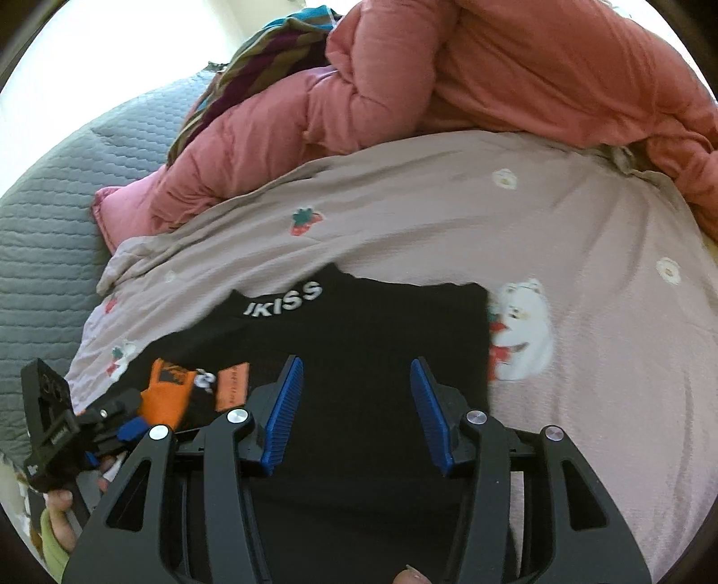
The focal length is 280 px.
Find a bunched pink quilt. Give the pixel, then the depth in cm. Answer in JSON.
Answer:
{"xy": [494, 81], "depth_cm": 28.5}

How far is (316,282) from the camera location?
0.289 metres

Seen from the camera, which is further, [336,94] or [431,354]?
[336,94]

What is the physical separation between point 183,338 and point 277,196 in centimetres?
28.1

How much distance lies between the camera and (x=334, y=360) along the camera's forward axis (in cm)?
22.2

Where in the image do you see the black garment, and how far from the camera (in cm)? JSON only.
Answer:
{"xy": [382, 324], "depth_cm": 23.1}

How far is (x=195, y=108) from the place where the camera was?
49.6cm

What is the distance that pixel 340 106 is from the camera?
0.352 meters

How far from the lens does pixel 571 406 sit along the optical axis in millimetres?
135

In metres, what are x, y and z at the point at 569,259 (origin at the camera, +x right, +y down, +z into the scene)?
(0.201, -0.033, 0.201)

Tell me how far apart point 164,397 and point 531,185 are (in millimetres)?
467

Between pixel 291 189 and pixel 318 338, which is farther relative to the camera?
pixel 291 189

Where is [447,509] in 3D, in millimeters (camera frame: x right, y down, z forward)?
(54, 129, 122)

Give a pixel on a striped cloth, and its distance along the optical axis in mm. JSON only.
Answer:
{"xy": [251, 72], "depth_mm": 388}

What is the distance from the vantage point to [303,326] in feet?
0.845

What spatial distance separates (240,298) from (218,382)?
11.2 centimetres

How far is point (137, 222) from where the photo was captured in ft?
1.867

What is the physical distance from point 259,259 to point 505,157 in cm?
37.5

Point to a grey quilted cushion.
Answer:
(50, 225)

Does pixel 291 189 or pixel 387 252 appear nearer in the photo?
pixel 387 252

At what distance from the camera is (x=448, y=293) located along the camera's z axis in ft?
0.730
